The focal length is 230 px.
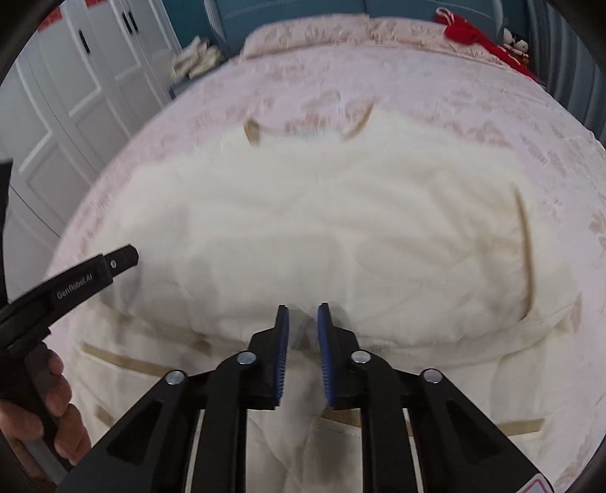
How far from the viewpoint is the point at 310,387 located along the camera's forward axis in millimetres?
122

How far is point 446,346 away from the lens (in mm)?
123

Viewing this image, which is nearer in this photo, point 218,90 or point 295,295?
point 295,295

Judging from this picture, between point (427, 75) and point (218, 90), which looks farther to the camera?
point (218, 90)

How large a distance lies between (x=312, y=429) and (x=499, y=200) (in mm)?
226

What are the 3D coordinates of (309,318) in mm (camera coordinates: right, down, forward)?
(3, 36, 133)

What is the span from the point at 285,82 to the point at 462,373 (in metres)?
0.64

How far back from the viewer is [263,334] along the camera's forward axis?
0.317 ft

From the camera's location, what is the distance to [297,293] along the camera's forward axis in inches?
5.54

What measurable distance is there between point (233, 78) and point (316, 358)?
0.90 meters

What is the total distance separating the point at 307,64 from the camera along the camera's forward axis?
0.56m

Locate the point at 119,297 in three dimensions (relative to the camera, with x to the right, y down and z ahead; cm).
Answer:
(-17.3, 3.9, 16.9)

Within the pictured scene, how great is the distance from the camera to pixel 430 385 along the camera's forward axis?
0.199 ft

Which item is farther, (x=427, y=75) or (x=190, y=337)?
(x=427, y=75)

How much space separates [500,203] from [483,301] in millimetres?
94

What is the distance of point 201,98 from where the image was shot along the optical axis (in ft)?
1.87

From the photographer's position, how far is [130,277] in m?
0.17

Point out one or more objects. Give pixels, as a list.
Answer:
- pillow (303, 34)
